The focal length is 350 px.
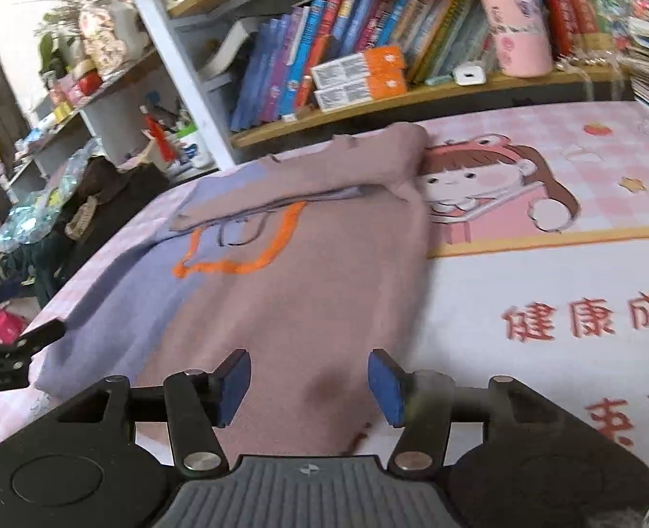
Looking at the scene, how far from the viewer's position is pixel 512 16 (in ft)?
1.186

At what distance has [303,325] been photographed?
0.223 metres

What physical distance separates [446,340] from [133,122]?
106.7cm

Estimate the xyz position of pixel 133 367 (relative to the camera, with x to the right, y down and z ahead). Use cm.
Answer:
(-15.0, 8.1, 24.6)

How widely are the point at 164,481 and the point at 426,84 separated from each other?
2.000 ft

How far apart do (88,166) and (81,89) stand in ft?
0.879

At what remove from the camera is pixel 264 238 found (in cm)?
33.7

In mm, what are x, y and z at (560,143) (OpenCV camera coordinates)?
(257, -131, 313)

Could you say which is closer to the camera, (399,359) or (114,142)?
(399,359)

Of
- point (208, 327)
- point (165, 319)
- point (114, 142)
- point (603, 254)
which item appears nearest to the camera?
point (603, 254)

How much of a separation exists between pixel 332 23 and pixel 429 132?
277 mm

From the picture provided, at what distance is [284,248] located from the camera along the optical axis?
30.9 centimetres

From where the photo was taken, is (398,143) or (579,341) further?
(398,143)

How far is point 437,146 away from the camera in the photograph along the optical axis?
40.4cm

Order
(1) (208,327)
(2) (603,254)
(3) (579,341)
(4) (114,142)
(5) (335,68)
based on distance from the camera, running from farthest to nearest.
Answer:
(4) (114,142) > (5) (335,68) > (1) (208,327) > (2) (603,254) > (3) (579,341)

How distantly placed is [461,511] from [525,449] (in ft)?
0.068

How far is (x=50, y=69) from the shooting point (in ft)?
2.897

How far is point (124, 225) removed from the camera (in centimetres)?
67.0

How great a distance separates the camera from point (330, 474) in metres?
0.053

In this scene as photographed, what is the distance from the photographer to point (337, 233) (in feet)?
0.970

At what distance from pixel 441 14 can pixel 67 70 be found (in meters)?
1.272

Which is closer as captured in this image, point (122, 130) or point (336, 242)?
point (336, 242)

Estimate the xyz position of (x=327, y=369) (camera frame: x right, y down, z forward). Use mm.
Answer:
(2, 57, 188)
